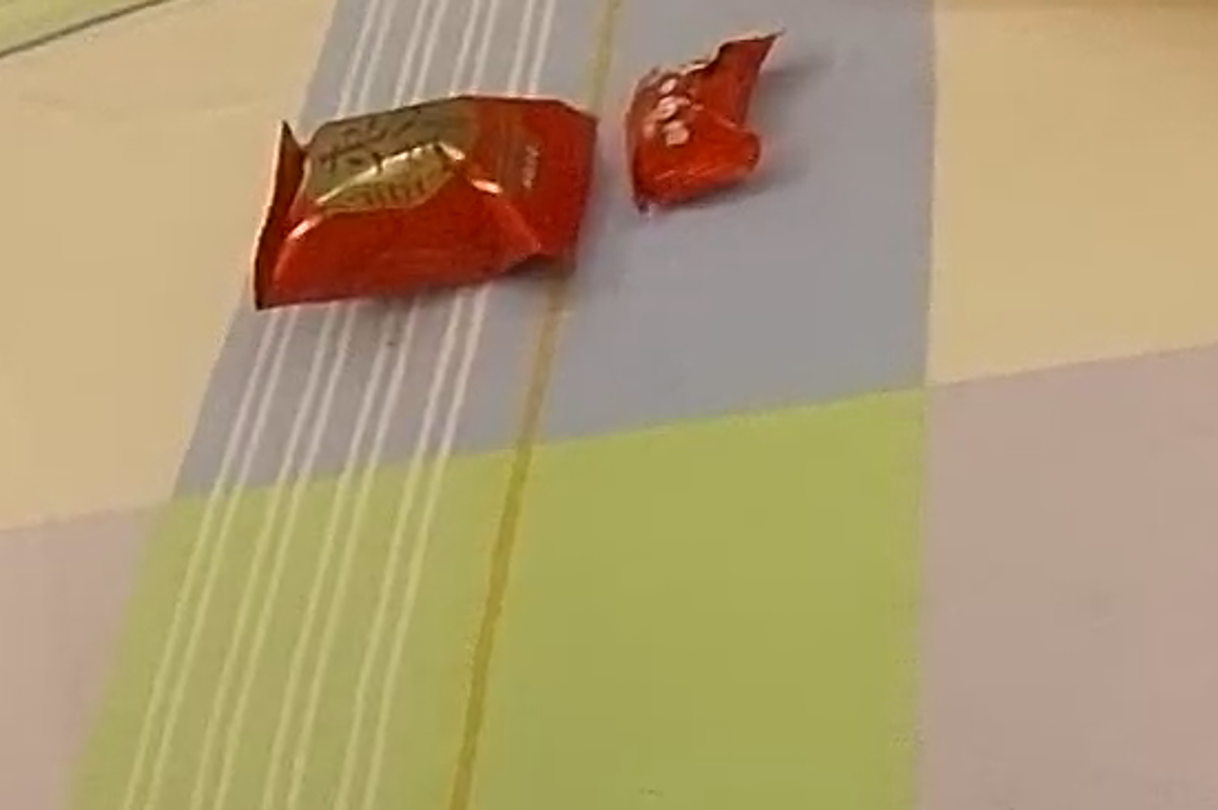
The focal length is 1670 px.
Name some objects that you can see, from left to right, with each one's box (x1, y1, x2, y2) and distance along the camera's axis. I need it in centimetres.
1. red snack packet: [255, 97, 596, 308], 29.9 cm
2. red snack packet: [627, 33, 777, 208], 30.3 cm

